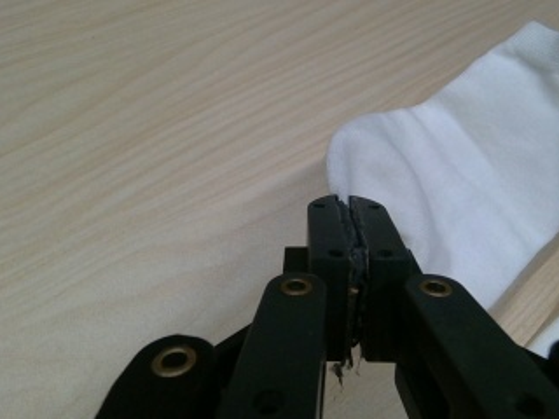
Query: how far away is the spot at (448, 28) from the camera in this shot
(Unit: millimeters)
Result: 245 millimetres.
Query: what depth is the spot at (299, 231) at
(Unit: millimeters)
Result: 165 millimetres.
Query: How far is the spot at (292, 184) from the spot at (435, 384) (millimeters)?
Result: 124 millimetres.
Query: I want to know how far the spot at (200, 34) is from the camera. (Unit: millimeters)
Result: 231 millimetres.
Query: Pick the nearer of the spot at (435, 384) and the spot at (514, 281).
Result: The spot at (435, 384).
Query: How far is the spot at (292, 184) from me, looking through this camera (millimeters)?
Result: 177 millimetres.
